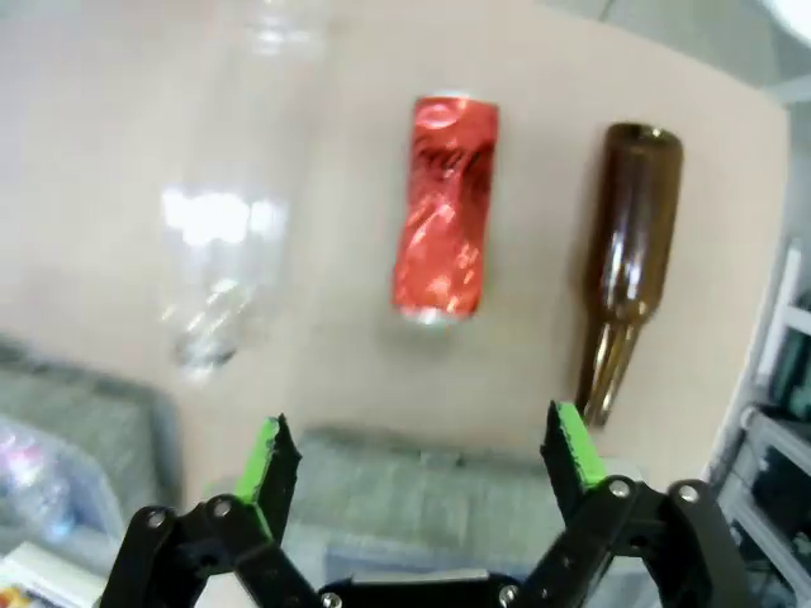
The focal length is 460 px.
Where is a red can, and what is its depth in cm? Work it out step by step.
Pixel: (445, 226)
Opposite edges: (434, 319), (456, 97)
Size in the image = sqrt((456 - 434)^2 + (319 - 97)^2) = 223 px
True size: about 13.0 cm
Depth = focal length * true size / size in the image = 460 * 13.0 / 223 = 26.8 cm
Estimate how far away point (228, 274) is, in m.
0.303
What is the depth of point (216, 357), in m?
0.323
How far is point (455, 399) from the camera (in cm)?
30.6
